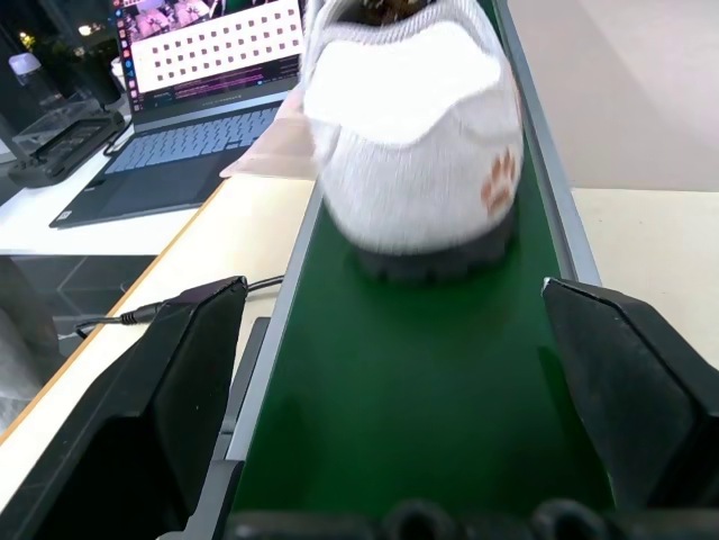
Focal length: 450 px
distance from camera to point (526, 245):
140 millimetres
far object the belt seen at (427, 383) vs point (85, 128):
Point (85, 128)
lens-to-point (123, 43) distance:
620 millimetres
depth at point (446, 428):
99 millimetres
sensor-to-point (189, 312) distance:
77 millimetres
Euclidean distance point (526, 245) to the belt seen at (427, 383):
57 millimetres
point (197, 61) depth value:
595 millimetres
